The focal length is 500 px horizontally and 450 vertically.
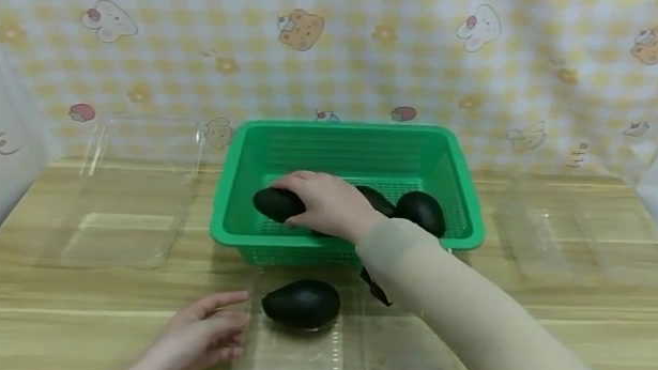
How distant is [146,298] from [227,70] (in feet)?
1.15

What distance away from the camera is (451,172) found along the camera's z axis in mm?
739

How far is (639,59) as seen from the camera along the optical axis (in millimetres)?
655

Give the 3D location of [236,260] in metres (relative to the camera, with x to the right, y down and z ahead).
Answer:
(-0.130, 0.116, 0.743)

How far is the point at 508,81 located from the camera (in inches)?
27.74

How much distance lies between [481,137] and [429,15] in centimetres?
28.6

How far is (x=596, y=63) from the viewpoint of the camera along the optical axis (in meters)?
0.67

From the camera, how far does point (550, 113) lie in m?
0.76

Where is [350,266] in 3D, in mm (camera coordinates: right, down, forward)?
(27, 108, 632)

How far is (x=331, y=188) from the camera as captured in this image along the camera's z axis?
0.59m

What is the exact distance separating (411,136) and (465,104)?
0.10 metres

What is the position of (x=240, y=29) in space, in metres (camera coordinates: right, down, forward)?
(-0.121, -0.236, 0.668)

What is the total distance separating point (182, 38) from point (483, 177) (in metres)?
0.56

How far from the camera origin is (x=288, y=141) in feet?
2.71

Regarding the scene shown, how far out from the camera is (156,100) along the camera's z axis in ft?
2.52

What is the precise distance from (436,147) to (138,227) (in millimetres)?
461

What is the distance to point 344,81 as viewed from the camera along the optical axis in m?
0.73

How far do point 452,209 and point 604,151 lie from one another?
310mm
